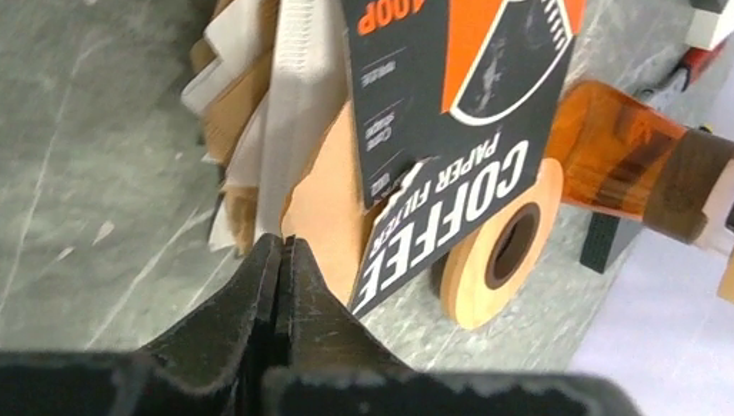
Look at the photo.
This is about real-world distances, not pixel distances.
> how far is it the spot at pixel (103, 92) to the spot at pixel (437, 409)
approximately 6.2 inches
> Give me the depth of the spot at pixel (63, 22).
approximately 5.8 inches
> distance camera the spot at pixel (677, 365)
approximately 34.0 inches
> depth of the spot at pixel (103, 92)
approximately 6.5 inches
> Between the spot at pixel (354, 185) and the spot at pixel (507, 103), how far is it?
approximately 3.2 inches
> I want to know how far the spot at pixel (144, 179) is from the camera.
approximately 7.5 inches
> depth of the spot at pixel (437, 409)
approximately 1.3 inches
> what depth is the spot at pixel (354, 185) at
approximately 7.0 inches
